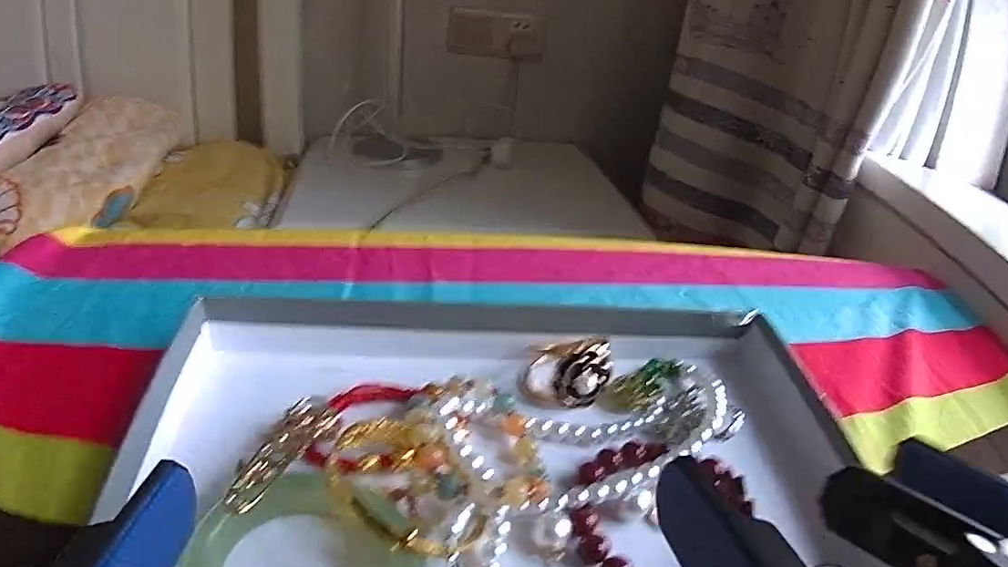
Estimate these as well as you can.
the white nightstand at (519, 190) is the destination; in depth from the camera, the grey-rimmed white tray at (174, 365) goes farther
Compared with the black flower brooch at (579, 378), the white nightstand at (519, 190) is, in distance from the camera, farther.
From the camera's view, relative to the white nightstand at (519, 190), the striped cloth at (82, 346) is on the left.
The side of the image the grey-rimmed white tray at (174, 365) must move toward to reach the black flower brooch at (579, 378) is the right.
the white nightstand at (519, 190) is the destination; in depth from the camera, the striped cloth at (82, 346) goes farther
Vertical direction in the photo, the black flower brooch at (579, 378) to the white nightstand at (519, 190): up.
